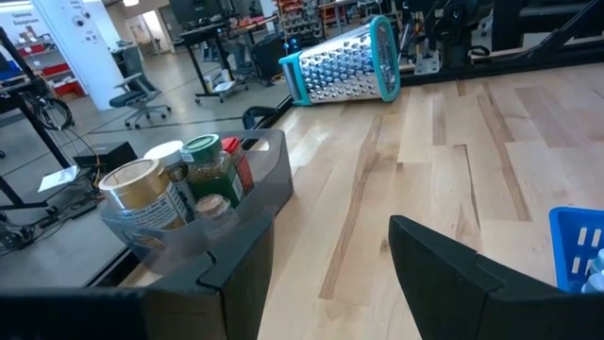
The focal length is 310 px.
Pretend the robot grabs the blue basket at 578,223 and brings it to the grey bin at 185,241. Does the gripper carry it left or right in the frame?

left

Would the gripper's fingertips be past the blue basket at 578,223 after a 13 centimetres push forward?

yes

